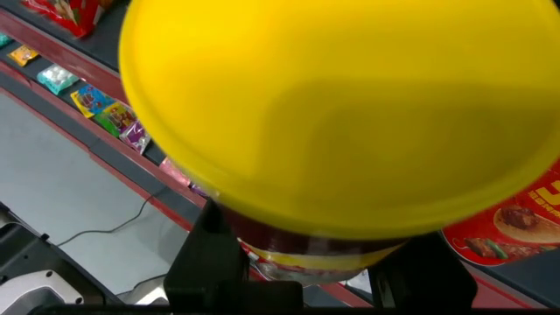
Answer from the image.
Q: I wonder if the pale floor at (79, 201) is further away from the camera than the spot at (59, 107). Answer yes or no.
A: Yes.
Q: I wonder if the spot at (72, 33) is further away from the camera than the spot at (122, 191). Answer yes or no.
A: No.
Q: I wonder if the spot at (537, 226) is further away from the camera than the spot at (26, 183). Answer yes or no.
A: No.
Q: I wonder if the spot at (544, 237) is further away from the camera than the spot at (64, 78). Answer yes or no.
A: No.
Q: I want to know how far the pale floor at (79, 201) is from the spot at (59, 107).
A: Roughly 50.4 cm.
Q: Straight-line distance, the spot at (26, 183) to the spot at (544, 237)?
A: Roughly 176.5 cm.
